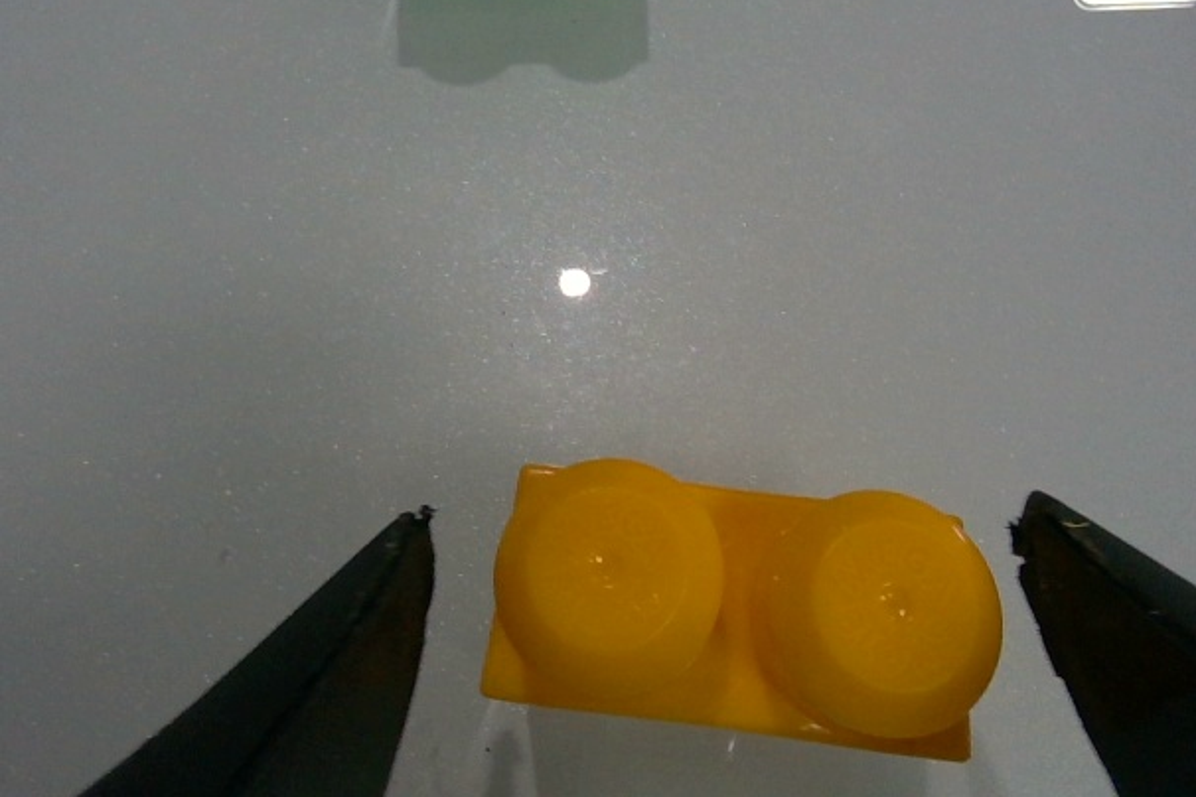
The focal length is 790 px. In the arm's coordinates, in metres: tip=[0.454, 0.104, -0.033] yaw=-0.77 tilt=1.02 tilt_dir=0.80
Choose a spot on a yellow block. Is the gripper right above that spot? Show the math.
Yellow block: at (741, 610)
Where the gripper would land: (700, 501)
Offset right in the picture: about 0.004 m
Offset up in the picture: about -0.013 m
Picture right, in the arm's axes = (cos(yaw), sin(yaw)) = (cos(-0.77), sin(-0.77)) = (0.718, -0.696)
Picture up, in the arm's axes = (-sin(yaw), cos(yaw)) = (0.696, 0.718)
Move = offset right * picture right + offset up * picture up = 0.004 * (0.718, -0.696) + (-0.013) * (0.696, 0.718) = (-0.006, -0.012) m
Target = tip + move = (0.454, 0.104) + (-0.006, -0.012) = (0.448, 0.092) m
Length of the move = sqrt((-0.006)^2 + (-0.012)^2) = 0.013 m
Lined up (within 0.02 m)? 0.013 < 0.02, so yes
